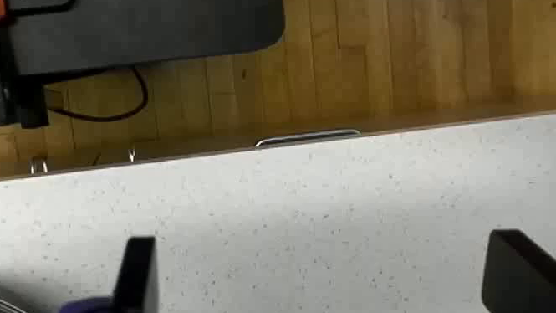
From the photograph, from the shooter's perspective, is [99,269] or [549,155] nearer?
[99,269]

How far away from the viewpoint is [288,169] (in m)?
0.459

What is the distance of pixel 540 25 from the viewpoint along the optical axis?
155.0cm

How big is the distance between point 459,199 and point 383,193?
0.206ft

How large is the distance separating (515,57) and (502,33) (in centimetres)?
6.6

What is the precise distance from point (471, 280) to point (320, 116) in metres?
0.939

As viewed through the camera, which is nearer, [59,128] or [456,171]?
[456,171]

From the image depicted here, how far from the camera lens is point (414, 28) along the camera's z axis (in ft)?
4.823

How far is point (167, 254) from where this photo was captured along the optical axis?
439mm

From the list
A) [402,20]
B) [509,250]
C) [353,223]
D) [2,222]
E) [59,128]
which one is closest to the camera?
[509,250]

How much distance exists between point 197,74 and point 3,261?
3.148 feet

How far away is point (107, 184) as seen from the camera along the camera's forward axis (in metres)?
0.426

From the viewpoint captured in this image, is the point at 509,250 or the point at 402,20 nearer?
the point at 509,250

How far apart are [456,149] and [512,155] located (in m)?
0.047

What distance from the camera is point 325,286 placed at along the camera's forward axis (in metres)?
0.472

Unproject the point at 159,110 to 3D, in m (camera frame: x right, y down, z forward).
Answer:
(-0.258, -0.099, 1.314)

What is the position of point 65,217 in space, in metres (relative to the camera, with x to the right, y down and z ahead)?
(-0.150, 0.043, 0.418)

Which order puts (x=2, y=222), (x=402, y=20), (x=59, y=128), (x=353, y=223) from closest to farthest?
(x=2, y=222)
(x=353, y=223)
(x=59, y=128)
(x=402, y=20)

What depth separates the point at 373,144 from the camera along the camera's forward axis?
1.559 ft

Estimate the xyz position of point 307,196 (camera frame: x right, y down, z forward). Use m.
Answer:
(0.021, 0.030, 0.464)

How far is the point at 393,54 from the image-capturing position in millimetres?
1461

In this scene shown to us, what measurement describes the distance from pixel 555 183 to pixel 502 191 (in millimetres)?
45

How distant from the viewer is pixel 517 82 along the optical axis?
154.7 cm
